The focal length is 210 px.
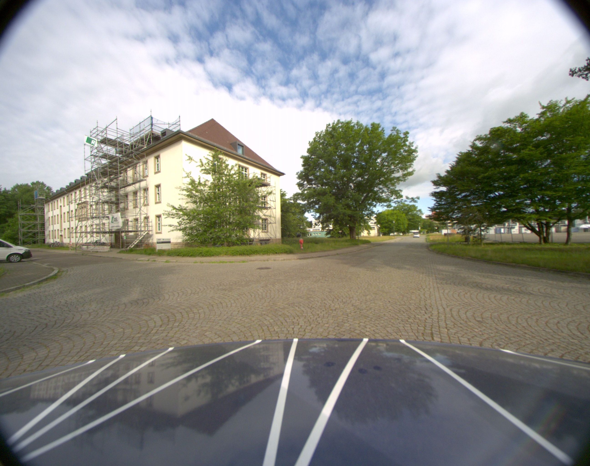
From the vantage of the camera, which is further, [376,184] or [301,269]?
[376,184]

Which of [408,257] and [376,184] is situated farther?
[376,184]

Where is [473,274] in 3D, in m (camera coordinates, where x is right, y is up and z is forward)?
(7.37, -1.60, 8.59)

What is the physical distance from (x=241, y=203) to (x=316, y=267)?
11021mm

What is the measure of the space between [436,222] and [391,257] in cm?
1160

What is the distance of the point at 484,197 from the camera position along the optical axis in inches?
821

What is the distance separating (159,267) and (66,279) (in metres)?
3.70

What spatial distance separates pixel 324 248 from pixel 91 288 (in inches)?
669

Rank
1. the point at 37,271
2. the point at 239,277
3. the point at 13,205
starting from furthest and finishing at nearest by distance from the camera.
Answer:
the point at 13,205
the point at 37,271
the point at 239,277

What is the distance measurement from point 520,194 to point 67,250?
58.7 m

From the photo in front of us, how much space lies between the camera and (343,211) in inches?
938

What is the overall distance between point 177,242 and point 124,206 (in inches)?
569

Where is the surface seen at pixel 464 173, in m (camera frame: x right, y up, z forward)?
(15.75, 5.73, 19.34)

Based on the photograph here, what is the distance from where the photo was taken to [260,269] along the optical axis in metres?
10.9

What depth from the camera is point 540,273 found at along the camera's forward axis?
8559mm

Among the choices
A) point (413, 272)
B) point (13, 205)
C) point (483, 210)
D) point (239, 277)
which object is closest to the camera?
point (239, 277)

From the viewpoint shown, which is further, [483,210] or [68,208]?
[68,208]

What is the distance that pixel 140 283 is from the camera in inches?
303

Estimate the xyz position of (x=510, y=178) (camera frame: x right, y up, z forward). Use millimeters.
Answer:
(17142, 4513, 16557)

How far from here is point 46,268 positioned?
13.3m

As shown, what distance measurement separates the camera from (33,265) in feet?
49.4

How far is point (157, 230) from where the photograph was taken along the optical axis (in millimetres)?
24314

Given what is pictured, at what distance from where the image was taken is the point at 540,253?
40.9ft
